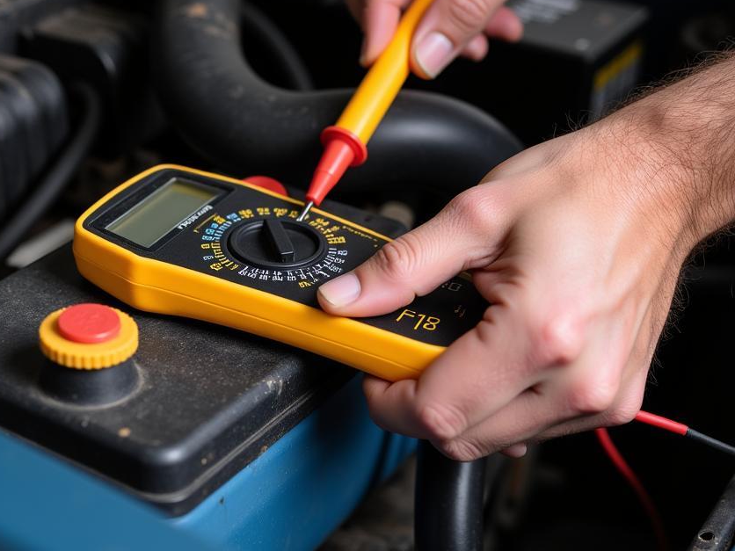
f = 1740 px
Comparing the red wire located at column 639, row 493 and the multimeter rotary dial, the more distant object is the red wire.
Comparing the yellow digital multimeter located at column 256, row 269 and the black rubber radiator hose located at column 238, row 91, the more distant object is the black rubber radiator hose.
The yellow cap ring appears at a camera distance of 630 millimeters.
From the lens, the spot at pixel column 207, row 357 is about 664 millimeters away.
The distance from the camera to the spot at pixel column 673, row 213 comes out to 681 millimeters.
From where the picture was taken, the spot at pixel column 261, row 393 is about 648 millimeters away.
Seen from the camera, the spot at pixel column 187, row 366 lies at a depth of 658 millimeters.
